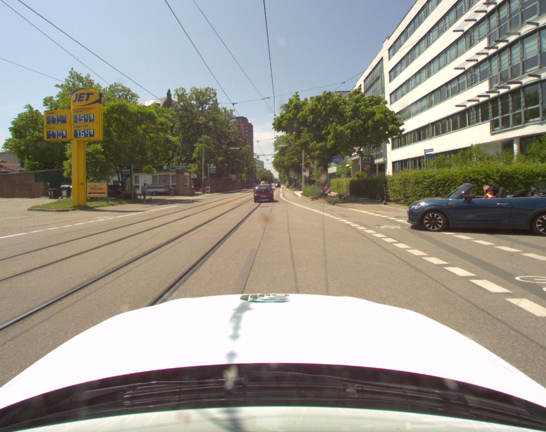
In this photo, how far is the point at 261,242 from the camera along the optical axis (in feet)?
26.2

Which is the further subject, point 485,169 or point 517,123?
point 517,123

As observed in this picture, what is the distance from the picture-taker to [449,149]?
90.9ft

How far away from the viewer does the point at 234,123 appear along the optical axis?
251ft

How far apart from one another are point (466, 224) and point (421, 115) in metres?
28.1

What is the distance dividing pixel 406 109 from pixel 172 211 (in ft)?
103

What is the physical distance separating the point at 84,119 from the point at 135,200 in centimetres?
899

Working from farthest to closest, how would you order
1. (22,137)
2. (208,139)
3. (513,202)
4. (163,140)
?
(208,139)
(22,137)
(163,140)
(513,202)

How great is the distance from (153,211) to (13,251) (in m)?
12.1

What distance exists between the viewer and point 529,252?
21.1 feet

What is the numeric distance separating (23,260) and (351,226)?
895 centimetres

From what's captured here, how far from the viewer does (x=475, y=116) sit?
77.8 feet

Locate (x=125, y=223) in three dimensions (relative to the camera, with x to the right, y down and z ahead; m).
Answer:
(-6.31, 0.29, 12.79)

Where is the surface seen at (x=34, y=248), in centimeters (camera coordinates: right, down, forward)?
(-618, 82, 775)

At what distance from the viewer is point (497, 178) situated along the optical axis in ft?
41.4

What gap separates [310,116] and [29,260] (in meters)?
19.4

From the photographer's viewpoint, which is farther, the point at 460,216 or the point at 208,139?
the point at 208,139

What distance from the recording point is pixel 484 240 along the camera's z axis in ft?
25.6

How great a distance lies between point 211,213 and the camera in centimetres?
1649

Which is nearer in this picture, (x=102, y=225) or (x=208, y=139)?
(x=102, y=225)

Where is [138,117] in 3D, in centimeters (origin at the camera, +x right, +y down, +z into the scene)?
(-1300, -942, 2778)

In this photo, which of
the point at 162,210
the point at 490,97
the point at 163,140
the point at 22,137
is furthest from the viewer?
the point at 22,137

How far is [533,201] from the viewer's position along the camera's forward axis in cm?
808
